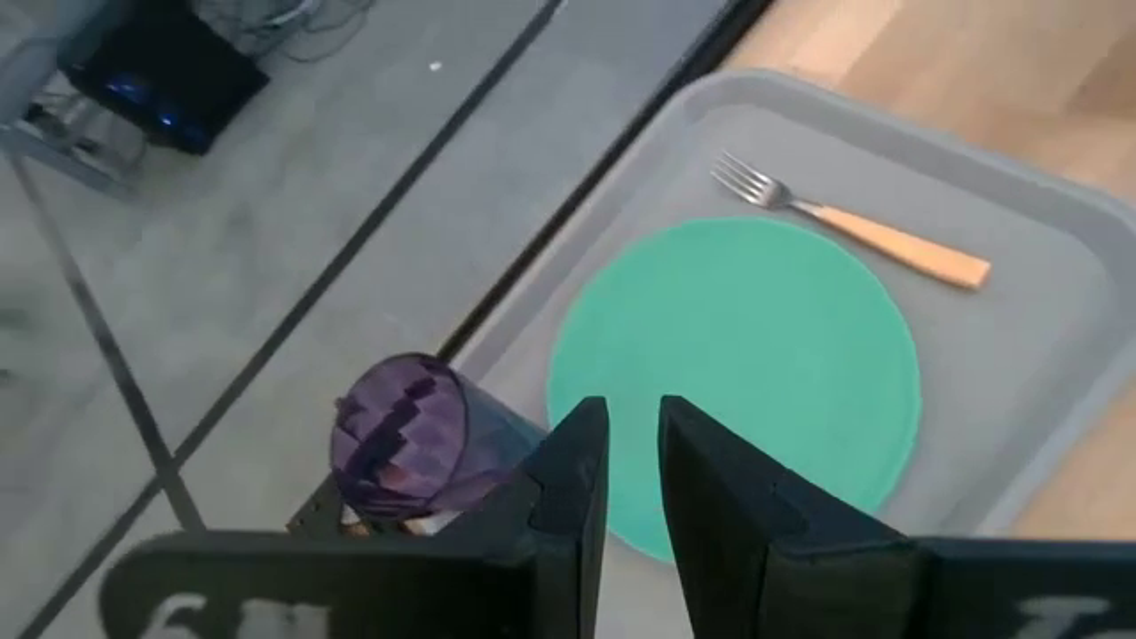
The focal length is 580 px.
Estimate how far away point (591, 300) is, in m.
0.46
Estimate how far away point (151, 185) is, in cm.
261.2
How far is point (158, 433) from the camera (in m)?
2.04
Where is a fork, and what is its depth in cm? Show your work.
Position in the image: (932, 258)
Edge pixels: (715, 168), (983, 280)
Size in the image = √((983 - 715)² + (280 - 168)²) = 290 px
Physical size ≈ 20.8 cm
Distance from the camera = focal length · physical size / size in the image = 580 · 20.8 / 290 = 41.6 cm
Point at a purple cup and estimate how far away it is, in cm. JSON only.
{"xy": [432, 442], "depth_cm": 35.2}
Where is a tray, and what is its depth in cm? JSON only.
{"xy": [1026, 345], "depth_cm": 35.1}
